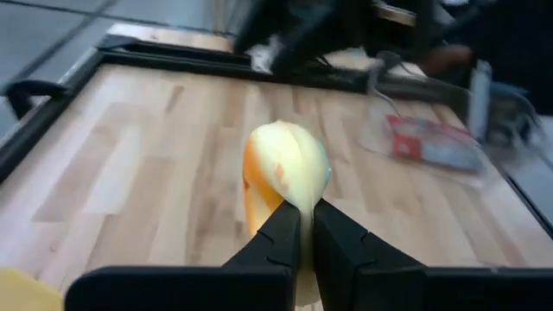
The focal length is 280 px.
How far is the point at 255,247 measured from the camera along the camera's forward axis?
6.6 centimetres

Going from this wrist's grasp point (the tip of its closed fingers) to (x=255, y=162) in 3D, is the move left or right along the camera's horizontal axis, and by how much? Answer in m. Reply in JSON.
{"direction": "left", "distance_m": 0.019}

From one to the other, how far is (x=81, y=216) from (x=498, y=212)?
1.857ft

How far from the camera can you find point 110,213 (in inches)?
12.65

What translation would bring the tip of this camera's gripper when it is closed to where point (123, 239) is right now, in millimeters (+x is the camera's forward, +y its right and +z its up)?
(193, -180, -70)

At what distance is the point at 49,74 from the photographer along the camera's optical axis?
75.60 inches

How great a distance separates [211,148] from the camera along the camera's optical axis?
1.378ft

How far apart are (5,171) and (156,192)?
17.6cm

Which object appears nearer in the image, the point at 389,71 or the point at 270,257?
the point at 270,257

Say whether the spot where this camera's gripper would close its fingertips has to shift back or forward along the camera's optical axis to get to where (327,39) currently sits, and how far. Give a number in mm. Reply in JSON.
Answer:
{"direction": "forward", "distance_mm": 99}

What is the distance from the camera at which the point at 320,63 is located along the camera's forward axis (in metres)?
0.624

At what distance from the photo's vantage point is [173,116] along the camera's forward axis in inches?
17.97

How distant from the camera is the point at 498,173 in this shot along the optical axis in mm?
486

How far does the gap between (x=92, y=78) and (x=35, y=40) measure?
8.033 ft

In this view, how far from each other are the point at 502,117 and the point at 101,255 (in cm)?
76.4

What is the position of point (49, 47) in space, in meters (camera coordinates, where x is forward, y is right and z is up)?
(2.148, -1.780, 0.857)

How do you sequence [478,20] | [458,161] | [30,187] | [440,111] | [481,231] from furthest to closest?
[440,111] > [478,20] > [458,161] > [481,231] > [30,187]

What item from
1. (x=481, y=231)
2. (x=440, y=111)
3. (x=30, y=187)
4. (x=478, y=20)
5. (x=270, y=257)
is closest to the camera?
(x=270, y=257)

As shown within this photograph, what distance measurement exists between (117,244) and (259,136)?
10.62 inches

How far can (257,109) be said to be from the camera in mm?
505

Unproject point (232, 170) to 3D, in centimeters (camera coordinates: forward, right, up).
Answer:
(39.6, -6.5, -1.7)

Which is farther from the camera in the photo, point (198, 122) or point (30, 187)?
point (198, 122)

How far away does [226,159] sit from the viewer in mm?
408

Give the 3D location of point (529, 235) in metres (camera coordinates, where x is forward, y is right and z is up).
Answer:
(0.398, 0.360, -0.111)

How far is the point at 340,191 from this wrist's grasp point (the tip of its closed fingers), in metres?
0.303

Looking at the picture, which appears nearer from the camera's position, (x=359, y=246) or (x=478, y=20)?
(x=359, y=246)

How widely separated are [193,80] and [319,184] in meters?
0.496
